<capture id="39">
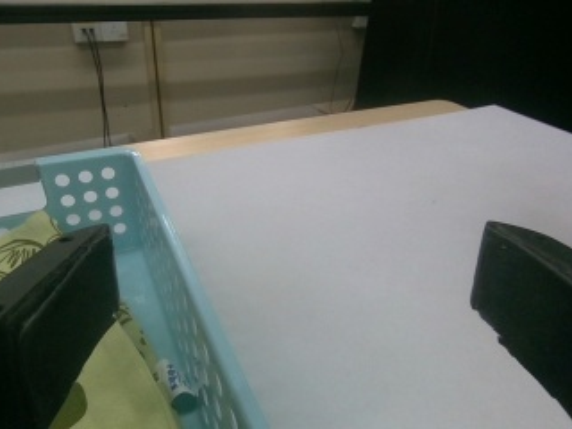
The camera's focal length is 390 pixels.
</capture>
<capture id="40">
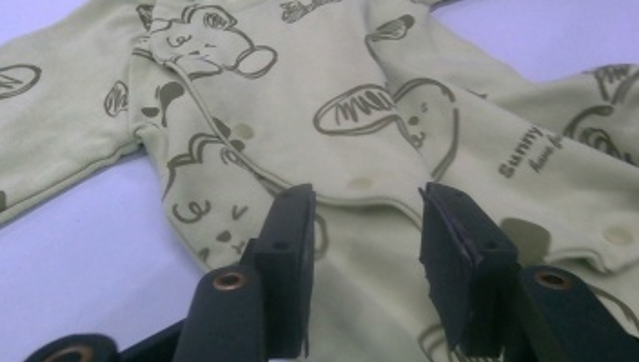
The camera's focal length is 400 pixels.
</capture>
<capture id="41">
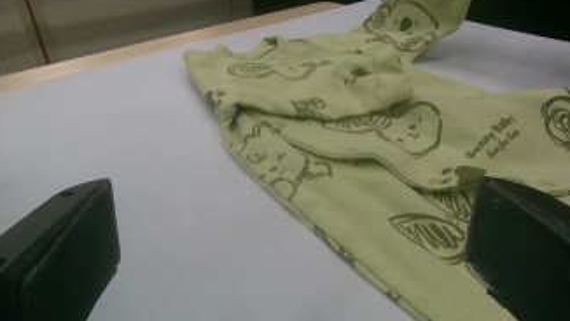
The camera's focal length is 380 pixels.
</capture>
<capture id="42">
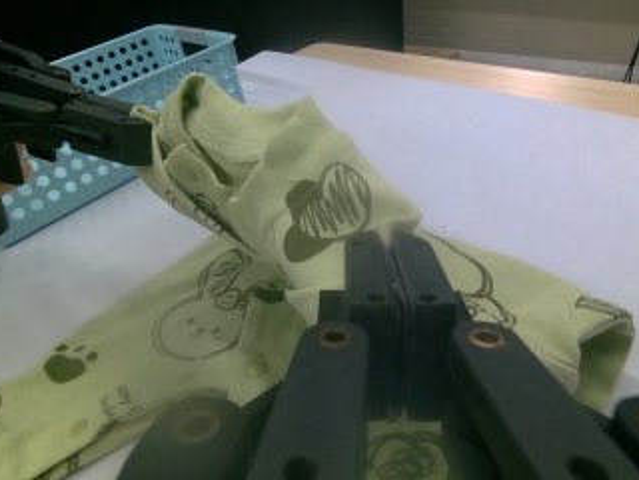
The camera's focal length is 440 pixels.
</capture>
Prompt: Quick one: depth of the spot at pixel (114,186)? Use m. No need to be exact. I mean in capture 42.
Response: 0.4 metres

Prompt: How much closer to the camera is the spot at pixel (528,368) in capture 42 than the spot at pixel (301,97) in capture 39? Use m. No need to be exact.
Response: 1.7 metres

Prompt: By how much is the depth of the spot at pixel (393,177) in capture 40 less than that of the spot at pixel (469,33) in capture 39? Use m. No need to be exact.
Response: 1.1 metres

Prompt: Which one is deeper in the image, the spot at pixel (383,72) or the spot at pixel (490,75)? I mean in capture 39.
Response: The spot at pixel (383,72)

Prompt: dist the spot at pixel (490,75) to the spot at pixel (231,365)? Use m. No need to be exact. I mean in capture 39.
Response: 1.4 metres

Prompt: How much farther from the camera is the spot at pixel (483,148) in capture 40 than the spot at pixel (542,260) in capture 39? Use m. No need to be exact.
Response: 0.1 metres

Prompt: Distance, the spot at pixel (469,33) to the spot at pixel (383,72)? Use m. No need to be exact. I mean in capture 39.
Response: 0.3 metres

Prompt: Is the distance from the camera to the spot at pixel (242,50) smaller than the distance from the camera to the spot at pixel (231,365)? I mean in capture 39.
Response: No

